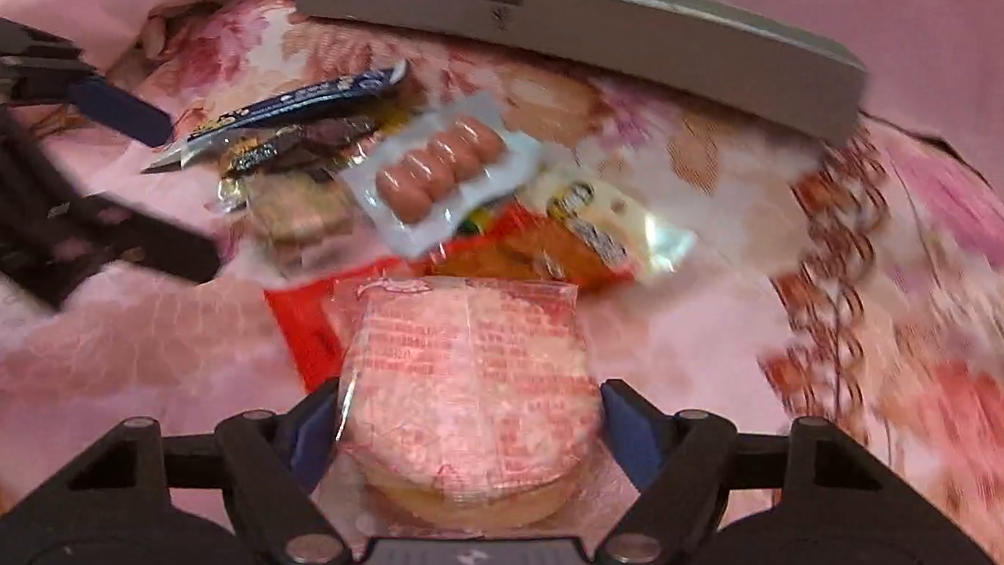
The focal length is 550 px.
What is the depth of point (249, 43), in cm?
35.2
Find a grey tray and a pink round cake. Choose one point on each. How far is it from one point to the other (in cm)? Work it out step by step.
Grey tray: at (616, 32), depth ~ 23.0 cm
Pink round cake: at (467, 396), depth ~ 11.5 cm
Offset in the image plane ~ 15.0 cm
Depth offset = 23.0 - 11.5 = 11.5 cm
Distance = sqrt(offset in the image plane**2 + depth offset**2) = sqrt(15.0**2 + 11.5**2) = 18.9 cm
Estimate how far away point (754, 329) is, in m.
0.204
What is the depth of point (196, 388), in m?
0.170
